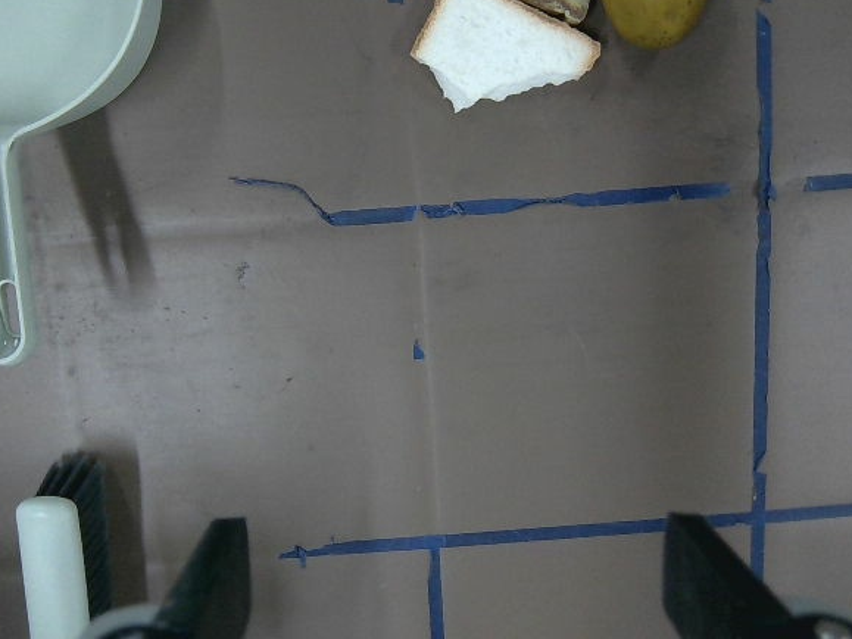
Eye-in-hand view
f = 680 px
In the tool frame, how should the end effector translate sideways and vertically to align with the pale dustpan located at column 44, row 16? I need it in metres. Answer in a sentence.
The in-plane displacement from the gripper axis to the pale dustpan located at column 44, row 16 amounts to 0.243 m left and 0.198 m up.
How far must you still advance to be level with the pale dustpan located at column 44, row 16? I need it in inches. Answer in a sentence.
Only counting the approach direction, the pale dustpan located at column 44, row 16 is forward of the fingertip plane by 11.9 in.
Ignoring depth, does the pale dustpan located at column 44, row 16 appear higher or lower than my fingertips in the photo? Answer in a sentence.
In the photo, the pale dustpan located at column 44, row 16 appears higher than the fingertips.
